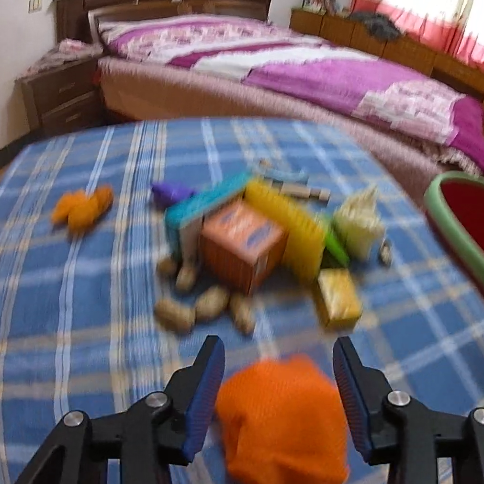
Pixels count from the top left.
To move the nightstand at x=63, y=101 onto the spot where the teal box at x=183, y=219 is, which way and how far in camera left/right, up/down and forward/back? Right by 109.8 cm, down by 85.7 cm, back by 85.4 cm.
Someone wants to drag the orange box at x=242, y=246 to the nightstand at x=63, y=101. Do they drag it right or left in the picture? Left.
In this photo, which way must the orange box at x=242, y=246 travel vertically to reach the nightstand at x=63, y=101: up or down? Up.
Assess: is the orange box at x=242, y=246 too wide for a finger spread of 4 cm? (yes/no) Yes.
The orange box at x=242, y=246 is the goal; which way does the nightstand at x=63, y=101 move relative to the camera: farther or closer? Closer.
